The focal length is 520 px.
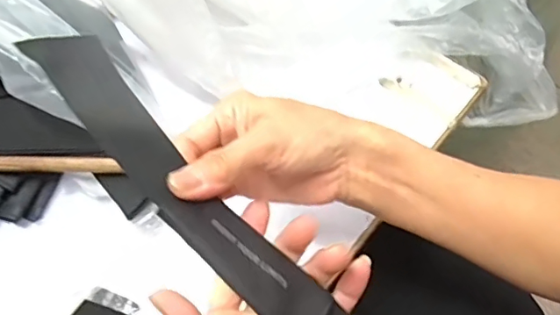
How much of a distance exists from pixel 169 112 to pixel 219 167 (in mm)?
201

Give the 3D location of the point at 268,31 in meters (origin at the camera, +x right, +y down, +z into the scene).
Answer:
(-0.009, -0.101, 0.416)

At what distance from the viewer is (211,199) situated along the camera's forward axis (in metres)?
0.290

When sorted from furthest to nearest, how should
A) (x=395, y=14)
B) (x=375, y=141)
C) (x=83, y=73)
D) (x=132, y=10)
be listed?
(x=395, y=14) > (x=132, y=10) > (x=375, y=141) > (x=83, y=73)

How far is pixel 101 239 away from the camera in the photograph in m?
0.440

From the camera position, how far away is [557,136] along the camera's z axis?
1.181m

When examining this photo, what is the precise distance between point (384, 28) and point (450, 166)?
186 millimetres

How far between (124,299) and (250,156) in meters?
0.196

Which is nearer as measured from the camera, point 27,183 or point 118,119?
point 118,119

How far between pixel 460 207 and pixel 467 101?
17.4 centimetres

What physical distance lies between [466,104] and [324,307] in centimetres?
24.9

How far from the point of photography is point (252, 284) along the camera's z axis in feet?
0.907

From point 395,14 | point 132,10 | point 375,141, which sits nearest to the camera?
point 375,141

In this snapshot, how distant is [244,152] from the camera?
288 millimetres

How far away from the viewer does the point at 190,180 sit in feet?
0.926

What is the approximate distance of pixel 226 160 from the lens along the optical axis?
289 millimetres

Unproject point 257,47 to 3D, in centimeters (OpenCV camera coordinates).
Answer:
(-1.7, -8.8, 41.7)

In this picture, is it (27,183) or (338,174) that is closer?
(338,174)

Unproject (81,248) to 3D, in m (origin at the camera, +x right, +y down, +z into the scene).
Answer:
(-0.159, 0.073, 0.436)

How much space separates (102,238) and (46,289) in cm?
5.5

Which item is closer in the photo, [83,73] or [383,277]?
[83,73]

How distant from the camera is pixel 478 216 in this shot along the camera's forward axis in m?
0.308

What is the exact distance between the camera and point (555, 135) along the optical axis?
1.181 m
